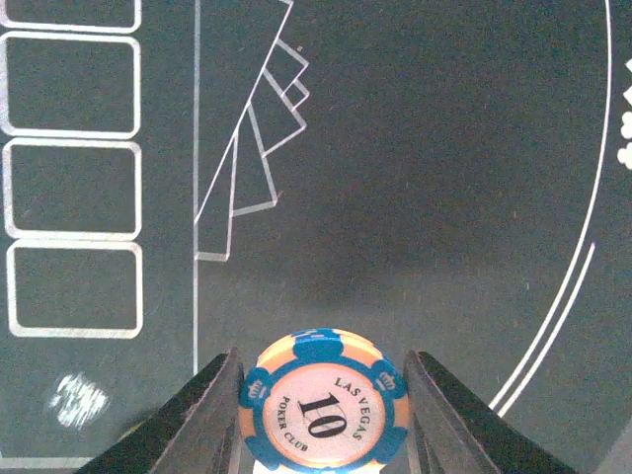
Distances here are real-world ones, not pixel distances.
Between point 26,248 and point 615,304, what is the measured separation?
220mm

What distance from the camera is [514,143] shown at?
0.460 ft

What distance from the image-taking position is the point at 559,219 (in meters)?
0.14

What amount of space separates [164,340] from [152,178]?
59 mm

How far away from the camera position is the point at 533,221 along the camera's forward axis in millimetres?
143

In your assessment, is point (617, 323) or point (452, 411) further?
point (617, 323)

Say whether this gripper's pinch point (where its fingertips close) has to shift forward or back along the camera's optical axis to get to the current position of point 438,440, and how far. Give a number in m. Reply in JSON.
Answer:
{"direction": "back", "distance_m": 0.023}

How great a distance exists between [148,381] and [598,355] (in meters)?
0.17

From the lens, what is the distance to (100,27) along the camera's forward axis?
5.12 inches

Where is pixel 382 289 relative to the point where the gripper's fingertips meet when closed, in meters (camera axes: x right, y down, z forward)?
(0.023, -0.014, 0.047)

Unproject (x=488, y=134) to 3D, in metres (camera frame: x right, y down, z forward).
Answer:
(0.064, -0.038, 0.140)

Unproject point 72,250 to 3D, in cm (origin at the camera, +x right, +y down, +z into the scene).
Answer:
(-8.5, 0.4, 13.6)

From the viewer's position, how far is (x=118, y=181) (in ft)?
0.44

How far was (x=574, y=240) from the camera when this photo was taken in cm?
14.5

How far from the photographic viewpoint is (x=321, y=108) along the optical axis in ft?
0.45

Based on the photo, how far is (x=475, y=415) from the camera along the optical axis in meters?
0.06

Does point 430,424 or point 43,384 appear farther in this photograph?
point 43,384

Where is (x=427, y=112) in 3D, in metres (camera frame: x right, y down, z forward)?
(0.041, -0.045, 0.138)

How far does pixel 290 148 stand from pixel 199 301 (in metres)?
0.06

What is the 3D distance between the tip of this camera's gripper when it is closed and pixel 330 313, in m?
0.05

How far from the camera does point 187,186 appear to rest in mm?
136

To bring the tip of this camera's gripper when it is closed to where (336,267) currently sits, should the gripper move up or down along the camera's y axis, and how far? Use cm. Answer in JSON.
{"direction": "up", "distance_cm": 2.3}

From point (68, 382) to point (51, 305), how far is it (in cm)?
2.9

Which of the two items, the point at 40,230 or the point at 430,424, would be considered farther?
the point at 40,230
